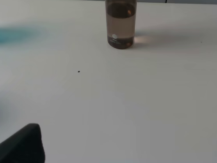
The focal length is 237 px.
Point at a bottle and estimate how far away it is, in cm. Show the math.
Position in the image: (121, 18)
Endpoints: (105, 12), (135, 12)
Size in pixels = 135 - 105 = 30 px
Actual size: about 5.9 cm
Distance from the camera = focal length * actual size / size in pixels = 237 * 5.9 / 30 = 46.6 cm
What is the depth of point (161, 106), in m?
0.42
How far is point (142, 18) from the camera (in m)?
0.63
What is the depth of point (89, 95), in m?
0.43
